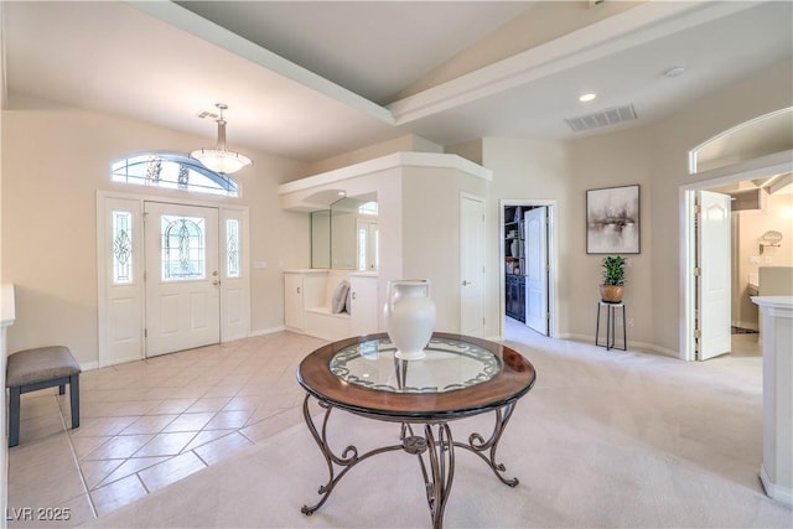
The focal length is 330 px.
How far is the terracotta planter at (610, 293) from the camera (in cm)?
439.5
